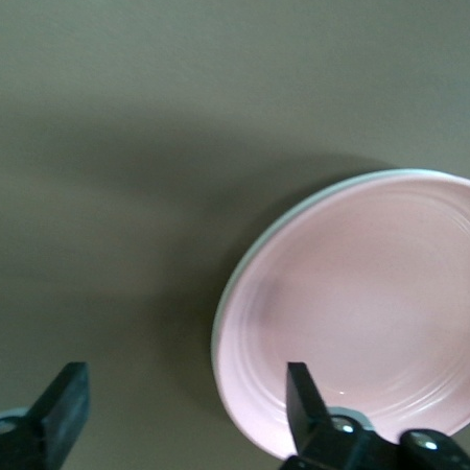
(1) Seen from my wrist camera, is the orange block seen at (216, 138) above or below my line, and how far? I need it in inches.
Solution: I don't see an orange block.
